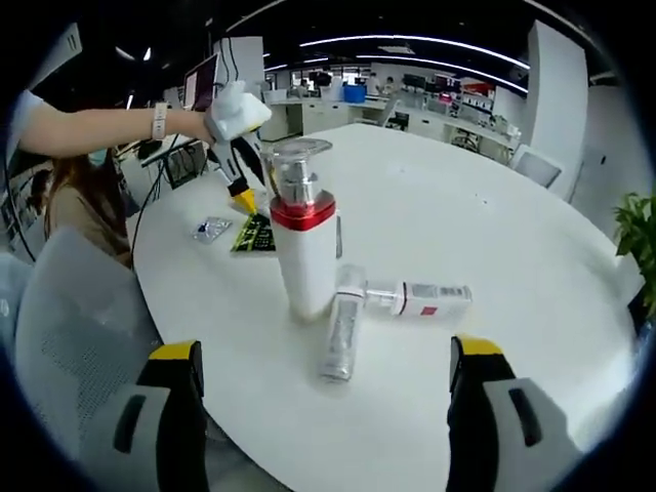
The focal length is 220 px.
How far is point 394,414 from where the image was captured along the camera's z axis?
0.449 feet

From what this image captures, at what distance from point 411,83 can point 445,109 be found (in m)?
1.564

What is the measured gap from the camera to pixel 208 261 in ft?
0.918

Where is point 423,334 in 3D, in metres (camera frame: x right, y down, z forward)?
(0.101, 0.092, 0.195)

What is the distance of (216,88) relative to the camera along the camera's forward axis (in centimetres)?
44.0

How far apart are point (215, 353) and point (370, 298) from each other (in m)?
0.171

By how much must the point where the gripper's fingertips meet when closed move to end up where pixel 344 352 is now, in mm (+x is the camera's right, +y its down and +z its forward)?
(4, 31, 32)

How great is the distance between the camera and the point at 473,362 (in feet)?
0.222

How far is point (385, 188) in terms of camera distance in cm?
43.4

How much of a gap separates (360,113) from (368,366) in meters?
2.929

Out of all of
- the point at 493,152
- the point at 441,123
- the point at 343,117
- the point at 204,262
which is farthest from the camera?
the point at 493,152

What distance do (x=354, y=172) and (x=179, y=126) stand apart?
0.389 m

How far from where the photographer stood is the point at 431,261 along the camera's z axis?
0.893 feet

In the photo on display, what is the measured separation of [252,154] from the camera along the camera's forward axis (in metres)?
0.316

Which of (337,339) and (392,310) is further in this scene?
(392,310)

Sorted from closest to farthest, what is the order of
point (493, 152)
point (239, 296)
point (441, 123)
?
point (239, 296)
point (441, 123)
point (493, 152)

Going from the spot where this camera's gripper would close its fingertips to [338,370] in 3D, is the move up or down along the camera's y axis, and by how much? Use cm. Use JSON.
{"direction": "down", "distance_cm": 4.2}

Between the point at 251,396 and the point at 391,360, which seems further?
the point at 391,360

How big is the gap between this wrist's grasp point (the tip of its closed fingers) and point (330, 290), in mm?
69

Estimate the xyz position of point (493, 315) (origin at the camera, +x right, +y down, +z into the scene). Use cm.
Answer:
(20.8, 8.6, 19.9)

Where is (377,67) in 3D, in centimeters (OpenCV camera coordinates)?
(134.4, -465.8, 407.0)

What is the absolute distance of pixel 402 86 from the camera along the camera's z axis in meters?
4.002

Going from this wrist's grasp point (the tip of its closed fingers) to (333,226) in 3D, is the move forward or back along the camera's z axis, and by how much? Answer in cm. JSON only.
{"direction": "forward", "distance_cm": 2.9}

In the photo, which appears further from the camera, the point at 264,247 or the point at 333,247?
the point at 264,247

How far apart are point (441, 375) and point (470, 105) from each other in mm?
5307

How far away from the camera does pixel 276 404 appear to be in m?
0.147

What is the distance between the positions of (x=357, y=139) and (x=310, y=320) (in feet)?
2.377
